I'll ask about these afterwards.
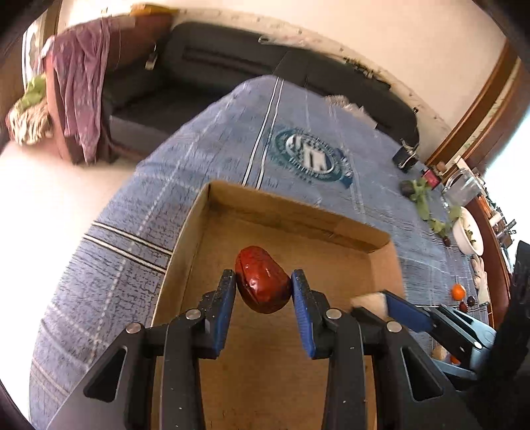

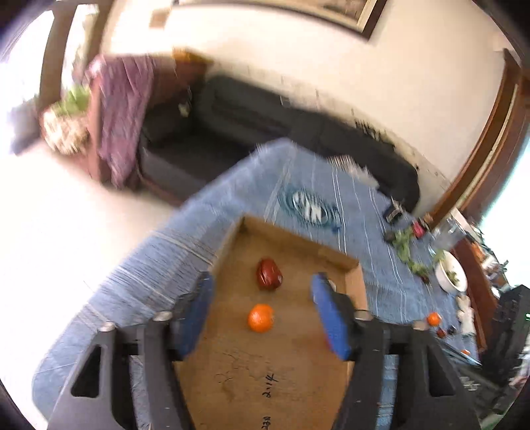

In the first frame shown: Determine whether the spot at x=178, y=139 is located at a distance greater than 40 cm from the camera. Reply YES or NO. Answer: NO
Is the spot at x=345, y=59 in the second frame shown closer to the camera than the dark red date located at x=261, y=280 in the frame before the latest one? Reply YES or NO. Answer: NO
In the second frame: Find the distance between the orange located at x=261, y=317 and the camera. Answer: 19.0 cm
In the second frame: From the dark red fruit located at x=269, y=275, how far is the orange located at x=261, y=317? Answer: 5.8 cm
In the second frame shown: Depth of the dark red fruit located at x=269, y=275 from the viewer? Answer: 23.6 cm
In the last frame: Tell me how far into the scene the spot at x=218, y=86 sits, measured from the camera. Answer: 123.8 cm
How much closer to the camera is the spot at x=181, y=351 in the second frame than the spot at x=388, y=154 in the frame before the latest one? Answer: 37.5 cm
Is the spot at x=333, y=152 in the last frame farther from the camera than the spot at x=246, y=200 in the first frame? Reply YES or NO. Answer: YES
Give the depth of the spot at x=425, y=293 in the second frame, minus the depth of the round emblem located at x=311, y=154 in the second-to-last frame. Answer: 6.2 cm
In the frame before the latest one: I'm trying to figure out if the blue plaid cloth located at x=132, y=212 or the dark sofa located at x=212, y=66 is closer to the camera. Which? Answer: The blue plaid cloth
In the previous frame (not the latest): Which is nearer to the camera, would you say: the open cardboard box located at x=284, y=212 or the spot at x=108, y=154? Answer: The open cardboard box located at x=284, y=212
